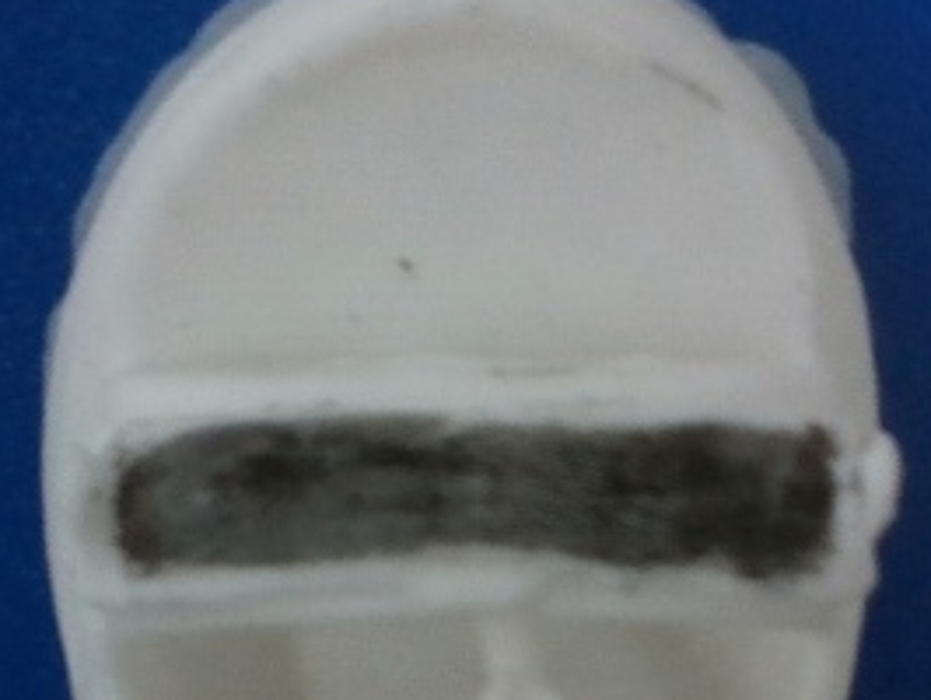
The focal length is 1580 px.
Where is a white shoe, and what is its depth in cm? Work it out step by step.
Position in the image: (477, 467)
Edge pixels: (50, 560), (873, 560)
Apparent size = 873 − 50 = 823 px
True size ≈ 5.1 cm
Distance from the camera = focal length × true size / apparent size = 1580 × 5.1 / 823 = 9.8 cm
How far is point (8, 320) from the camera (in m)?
0.12
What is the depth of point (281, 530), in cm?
9.5
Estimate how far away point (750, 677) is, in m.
0.10
